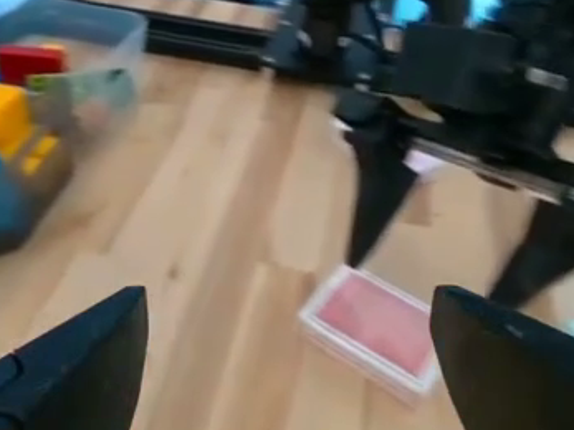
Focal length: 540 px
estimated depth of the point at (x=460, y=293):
4 inches
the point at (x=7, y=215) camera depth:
14 inches
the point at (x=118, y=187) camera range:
18 inches
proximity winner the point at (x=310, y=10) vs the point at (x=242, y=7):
the point at (x=310, y=10)
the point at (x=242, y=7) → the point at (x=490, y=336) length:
29 inches
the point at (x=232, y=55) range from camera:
25 inches
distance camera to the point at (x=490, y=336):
3 inches
